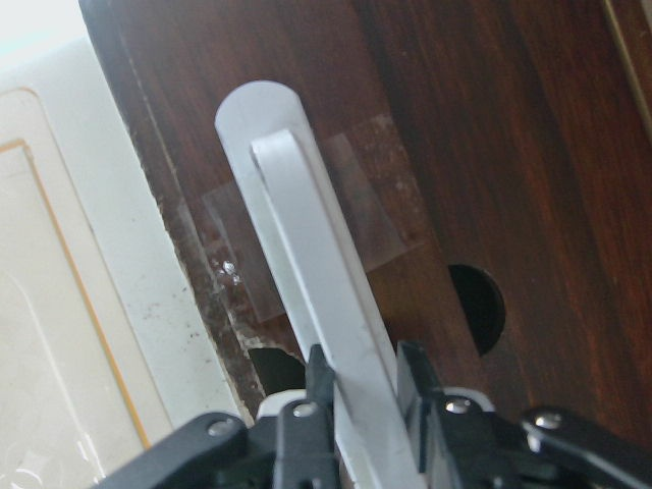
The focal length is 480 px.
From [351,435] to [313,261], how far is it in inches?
2.24

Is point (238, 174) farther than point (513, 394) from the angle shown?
No

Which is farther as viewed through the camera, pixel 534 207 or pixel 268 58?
pixel 534 207

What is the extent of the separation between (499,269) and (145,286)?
13.9 cm

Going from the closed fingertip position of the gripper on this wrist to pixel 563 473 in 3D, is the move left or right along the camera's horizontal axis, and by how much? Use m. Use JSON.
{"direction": "right", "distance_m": 0.036}

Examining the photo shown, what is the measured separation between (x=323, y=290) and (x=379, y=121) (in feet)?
0.220

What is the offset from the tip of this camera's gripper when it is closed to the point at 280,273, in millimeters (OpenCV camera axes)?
(-30, -28, 4)

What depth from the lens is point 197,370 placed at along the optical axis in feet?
0.614

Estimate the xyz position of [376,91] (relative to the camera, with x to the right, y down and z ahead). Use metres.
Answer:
(0.015, -0.055, 0.172)

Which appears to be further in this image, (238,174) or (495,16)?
(495,16)

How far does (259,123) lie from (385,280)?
0.235 feet

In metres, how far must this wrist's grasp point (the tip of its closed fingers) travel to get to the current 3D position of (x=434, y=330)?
0.033

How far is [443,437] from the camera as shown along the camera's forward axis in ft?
0.309

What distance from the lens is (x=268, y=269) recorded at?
174 mm

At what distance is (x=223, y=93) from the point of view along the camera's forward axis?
0.556 ft

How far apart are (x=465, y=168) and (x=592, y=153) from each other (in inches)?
2.06

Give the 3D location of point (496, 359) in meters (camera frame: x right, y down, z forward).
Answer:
(0.065, 0.047, 0.191)

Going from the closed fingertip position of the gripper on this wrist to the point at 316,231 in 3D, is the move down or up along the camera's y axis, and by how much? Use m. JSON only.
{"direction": "up", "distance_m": 0.042}

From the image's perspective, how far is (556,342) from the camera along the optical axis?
0.630 feet

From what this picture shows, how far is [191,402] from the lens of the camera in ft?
0.616

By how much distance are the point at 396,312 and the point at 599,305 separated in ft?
0.280

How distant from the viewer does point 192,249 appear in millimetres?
177

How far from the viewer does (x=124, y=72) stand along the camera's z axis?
17.3 centimetres

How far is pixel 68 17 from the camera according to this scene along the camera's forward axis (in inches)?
7.13

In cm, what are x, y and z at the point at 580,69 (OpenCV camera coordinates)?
(9.8, -6.9, 18.9)
